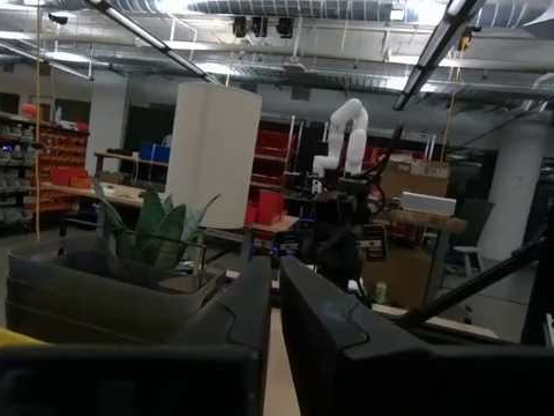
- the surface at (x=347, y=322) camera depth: 0.07 m
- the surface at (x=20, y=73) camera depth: 4.75 m
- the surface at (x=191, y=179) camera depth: 0.64 m
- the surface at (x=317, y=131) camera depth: 4.58 m
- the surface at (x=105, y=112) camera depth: 5.01 m
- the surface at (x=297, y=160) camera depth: 4.44 m
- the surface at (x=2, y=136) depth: 3.67 m
